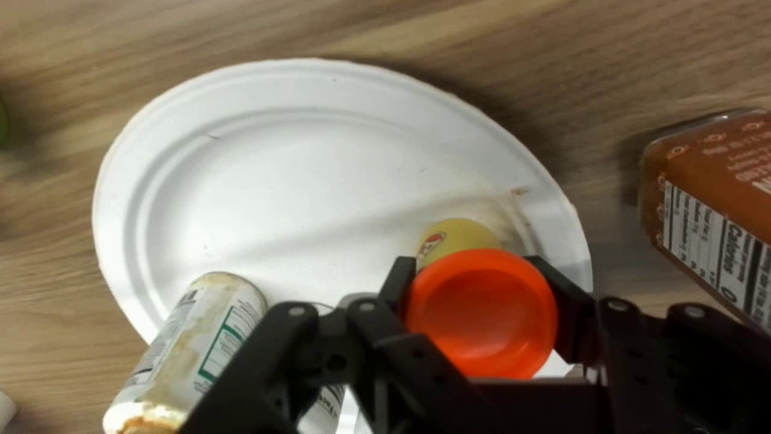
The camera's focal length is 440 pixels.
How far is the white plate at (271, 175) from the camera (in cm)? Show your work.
Actual size ≈ 18.1 cm
Edges: (92, 214), (539, 163)
Size in the image = √((539 − 92)² + (214 − 163)²) = 450 px
Distance = focal length × actual size / size in the image = 440 × 18.1 / 450 = 17.7 cm
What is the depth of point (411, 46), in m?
0.151
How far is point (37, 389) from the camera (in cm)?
30.9
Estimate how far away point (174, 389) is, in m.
0.165
